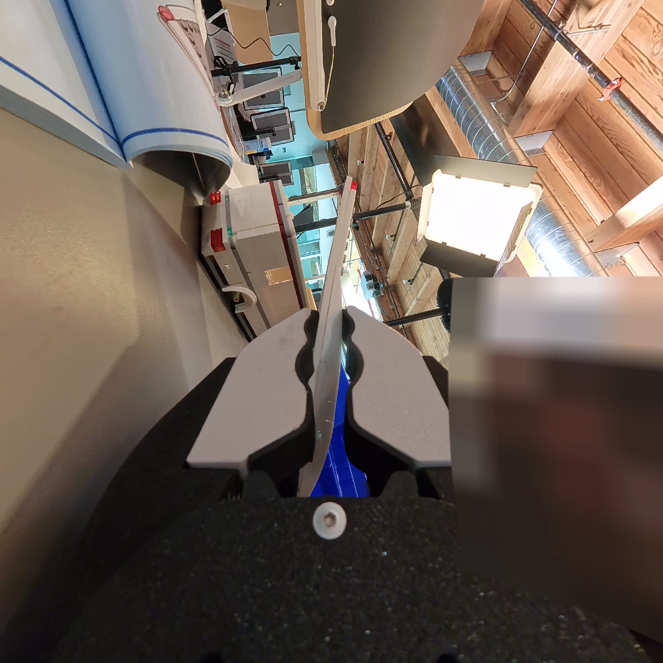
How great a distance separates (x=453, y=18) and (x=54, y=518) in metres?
0.77

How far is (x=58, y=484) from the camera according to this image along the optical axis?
0.06 m

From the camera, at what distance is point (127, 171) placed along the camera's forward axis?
123 mm

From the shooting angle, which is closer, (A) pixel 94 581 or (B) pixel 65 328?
(A) pixel 94 581

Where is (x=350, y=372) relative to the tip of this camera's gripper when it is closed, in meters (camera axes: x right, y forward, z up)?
(0.008, -0.036, -0.026)

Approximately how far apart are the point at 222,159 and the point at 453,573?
6.46 inches

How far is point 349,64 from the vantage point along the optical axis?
1.359 ft

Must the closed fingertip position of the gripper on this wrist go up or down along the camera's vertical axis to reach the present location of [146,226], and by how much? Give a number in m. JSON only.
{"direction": "up", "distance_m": 0.039}

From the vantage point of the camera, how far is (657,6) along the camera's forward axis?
5.568 feet

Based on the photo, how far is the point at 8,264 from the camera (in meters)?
0.06

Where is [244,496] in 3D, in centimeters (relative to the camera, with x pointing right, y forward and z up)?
(-1.8, 5.7, -3.4)

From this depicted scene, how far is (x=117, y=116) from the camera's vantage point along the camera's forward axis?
102 mm

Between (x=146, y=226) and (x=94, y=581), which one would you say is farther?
(x=146, y=226)

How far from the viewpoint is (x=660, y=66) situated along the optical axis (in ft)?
5.73

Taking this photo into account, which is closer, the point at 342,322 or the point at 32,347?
the point at 32,347

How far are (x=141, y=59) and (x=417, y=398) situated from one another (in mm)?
146

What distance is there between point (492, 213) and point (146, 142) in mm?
826

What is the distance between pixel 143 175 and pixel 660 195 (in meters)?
2.56

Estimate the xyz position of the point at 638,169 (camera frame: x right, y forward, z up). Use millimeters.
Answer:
(2167, 1963, 1144)

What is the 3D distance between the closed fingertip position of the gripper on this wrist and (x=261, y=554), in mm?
109

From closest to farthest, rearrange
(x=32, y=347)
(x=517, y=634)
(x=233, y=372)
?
(x=517, y=634), (x=32, y=347), (x=233, y=372)

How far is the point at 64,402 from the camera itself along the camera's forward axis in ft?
0.22

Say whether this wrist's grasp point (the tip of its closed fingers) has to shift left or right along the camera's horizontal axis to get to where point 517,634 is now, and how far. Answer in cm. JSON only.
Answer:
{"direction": "right", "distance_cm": 2.6}

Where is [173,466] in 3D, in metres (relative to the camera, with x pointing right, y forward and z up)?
(-0.035, 0.062, -0.030)

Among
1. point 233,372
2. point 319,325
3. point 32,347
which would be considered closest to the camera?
point 32,347

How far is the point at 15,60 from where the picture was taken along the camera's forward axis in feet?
0.22

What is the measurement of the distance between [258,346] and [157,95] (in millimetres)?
98
